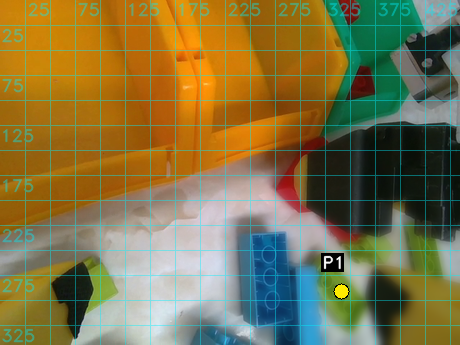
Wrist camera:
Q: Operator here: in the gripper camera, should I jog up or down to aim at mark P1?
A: down
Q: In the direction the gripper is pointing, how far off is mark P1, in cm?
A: 10.6
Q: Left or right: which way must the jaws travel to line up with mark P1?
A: right
